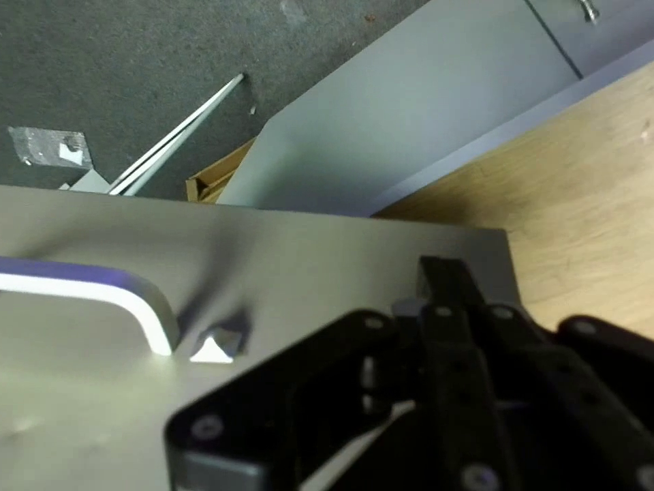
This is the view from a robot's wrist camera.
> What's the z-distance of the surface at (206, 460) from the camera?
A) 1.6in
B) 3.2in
B)
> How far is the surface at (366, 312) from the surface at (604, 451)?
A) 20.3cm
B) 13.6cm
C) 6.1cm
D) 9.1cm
C)
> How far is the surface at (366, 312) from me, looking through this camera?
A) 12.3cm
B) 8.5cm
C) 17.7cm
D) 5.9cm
A)
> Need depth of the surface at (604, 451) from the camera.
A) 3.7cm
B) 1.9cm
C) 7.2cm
C)
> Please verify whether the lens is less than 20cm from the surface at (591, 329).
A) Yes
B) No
A)
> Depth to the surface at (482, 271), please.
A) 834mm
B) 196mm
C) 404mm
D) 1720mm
B)
